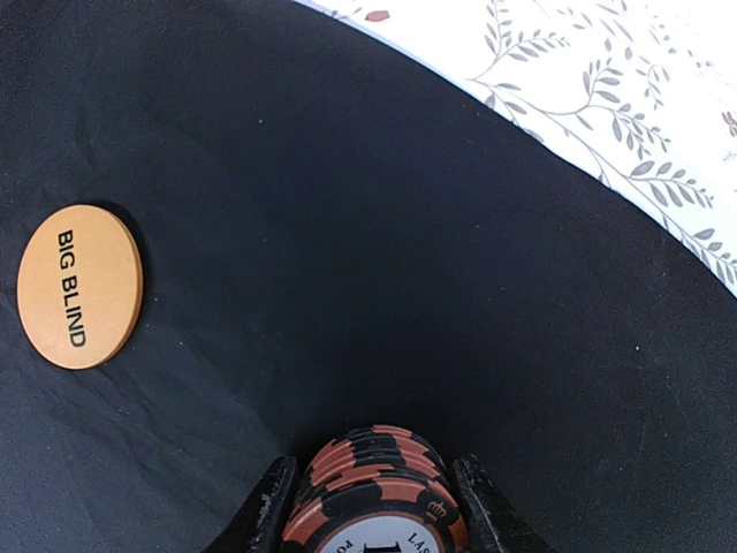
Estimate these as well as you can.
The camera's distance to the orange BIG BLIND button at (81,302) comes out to 9.1 centimeters.
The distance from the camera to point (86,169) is 9.7 centimeters.
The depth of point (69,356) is 8.9 centimeters.
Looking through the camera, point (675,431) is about 10.3 centimeters away.
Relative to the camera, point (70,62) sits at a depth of 9.9 centimeters.
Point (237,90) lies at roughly 10.2 centimeters from the camera.
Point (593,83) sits 11.5 centimeters from the camera.
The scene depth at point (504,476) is 9.7 centimeters.
